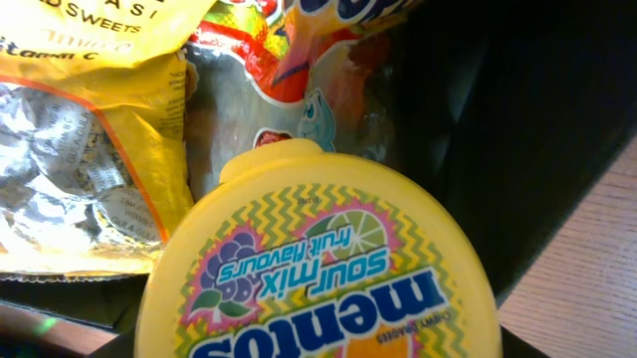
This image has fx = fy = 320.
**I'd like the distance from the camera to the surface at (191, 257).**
about 6.4 cm

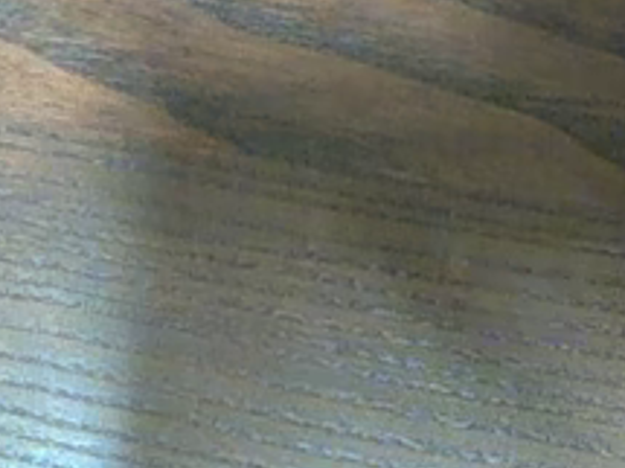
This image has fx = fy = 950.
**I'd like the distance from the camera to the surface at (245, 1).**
about 16.0 cm

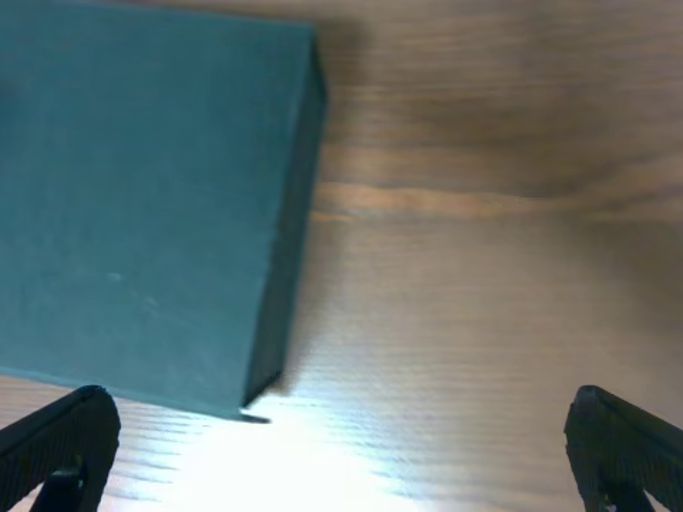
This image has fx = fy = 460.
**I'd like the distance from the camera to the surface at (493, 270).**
about 28.2 cm

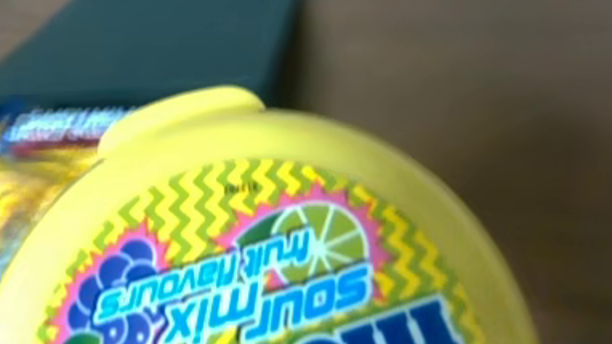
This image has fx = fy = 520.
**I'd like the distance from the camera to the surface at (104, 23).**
about 42.0 cm

